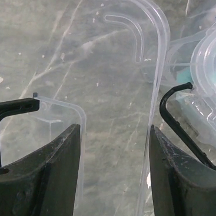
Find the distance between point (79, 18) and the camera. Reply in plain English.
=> It's roughly 0.249 metres from the lens.
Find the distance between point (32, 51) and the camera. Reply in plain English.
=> It's roughly 0.244 metres from the lens.
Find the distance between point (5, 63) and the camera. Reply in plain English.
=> It's roughly 0.240 metres from the lens.
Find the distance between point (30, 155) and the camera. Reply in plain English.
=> It's roughly 0.097 metres from the lens.
